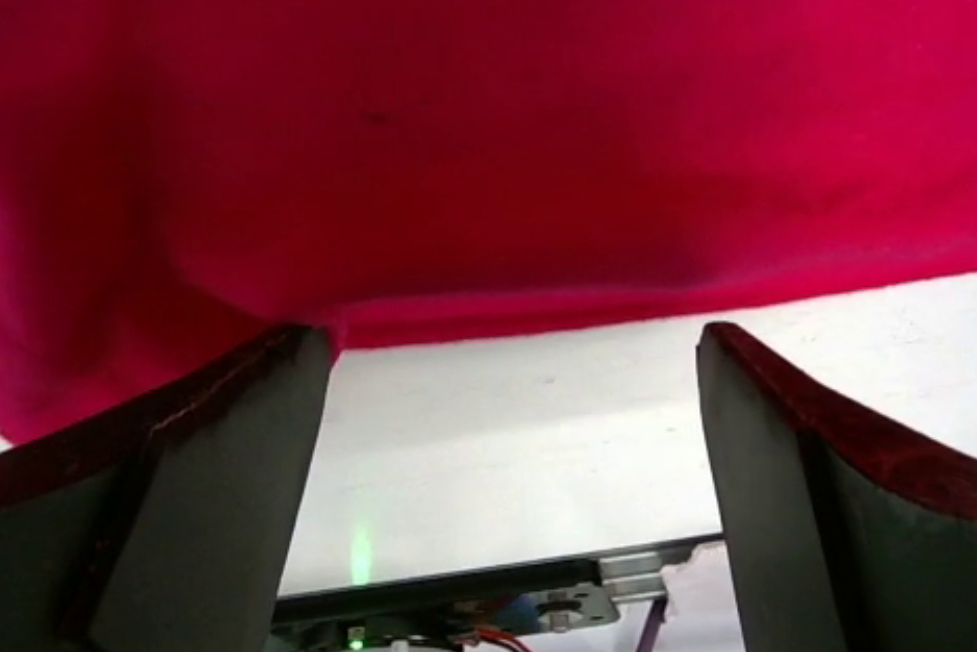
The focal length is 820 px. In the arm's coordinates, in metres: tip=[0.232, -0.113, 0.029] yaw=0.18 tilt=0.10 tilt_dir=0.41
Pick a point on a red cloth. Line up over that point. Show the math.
Red cloth: pixel (426, 40)
Going straight down, the gripper lands at: (505, 301)
Offset right in the image ≈ -0.008 m
Offset up in the image ≈ 0.058 m
Image right, in the arm's axes = (cos(yaw), sin(yaw)) = (cos(0.18), sin(0.18)) = (0.984, 0.179)
Image up, in the arm's axes = (-sin(yaw), cos(yaw)) = (-0.179, 0.984)
Move = offset right × image right + offset up × image up = -0.008 × (0.984, 0.179) + 0.058 × (-0.179, 0.984) = (-0.018, 0.056) m
Goal = tip + move = (0.232, -0.113) + (-0.018, 0.056) = (0.214, -0.057) m
Length of the move = √((-0.018)² + 0.056²) = 0.059 m
Lined up already (within 0.02 m)? 0.059 ≥ 0.02, so no
